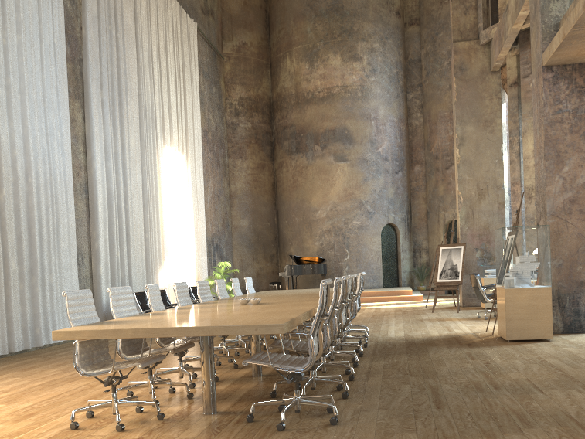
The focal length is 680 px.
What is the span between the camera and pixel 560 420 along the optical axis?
4539 mm

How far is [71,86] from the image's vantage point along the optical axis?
12.9 m

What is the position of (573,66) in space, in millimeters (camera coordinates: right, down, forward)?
(3994, -2143, 10108)

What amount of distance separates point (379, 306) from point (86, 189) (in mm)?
8985

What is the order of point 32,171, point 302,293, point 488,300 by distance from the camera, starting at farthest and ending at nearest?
point 488,300, point 32,171, point 302,293

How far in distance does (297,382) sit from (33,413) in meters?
2.34

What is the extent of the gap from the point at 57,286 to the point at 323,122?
47.9 ft

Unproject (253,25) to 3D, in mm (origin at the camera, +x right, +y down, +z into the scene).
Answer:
(-1466, -7063, 25921)

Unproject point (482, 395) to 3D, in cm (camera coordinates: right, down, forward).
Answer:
(156, 144, 551)

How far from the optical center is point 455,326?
462 inches

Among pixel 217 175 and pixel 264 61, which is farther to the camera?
pixel 264 61

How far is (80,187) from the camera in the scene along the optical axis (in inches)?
508

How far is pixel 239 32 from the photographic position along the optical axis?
25530 millimetres

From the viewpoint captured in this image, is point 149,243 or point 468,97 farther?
point 468,97

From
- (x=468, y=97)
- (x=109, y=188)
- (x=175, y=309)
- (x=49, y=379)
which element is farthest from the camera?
(x=468, y=97)

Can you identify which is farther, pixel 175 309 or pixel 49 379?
pixel 49 379

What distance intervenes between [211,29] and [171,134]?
707cm

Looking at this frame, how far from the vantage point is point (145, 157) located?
15.8 metres

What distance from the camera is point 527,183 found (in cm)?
1608

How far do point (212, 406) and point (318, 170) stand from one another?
19.4 m

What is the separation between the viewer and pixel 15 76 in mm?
10707

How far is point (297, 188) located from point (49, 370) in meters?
17.1

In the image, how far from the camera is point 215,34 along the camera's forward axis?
24200 mm
